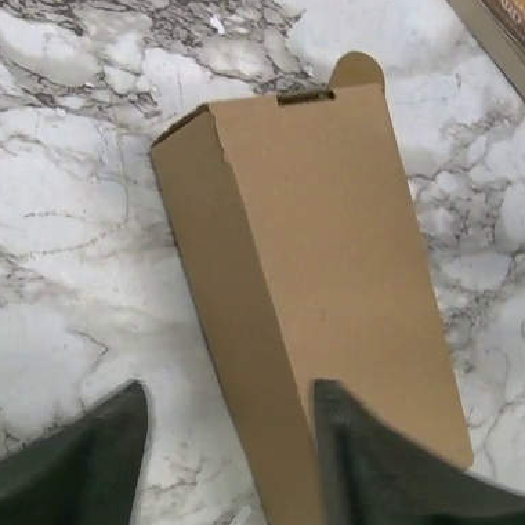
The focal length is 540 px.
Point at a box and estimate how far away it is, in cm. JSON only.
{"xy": [286, 195], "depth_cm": 20.0}
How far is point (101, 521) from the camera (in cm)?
9.7
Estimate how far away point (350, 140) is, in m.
0.220
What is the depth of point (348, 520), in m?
0.091
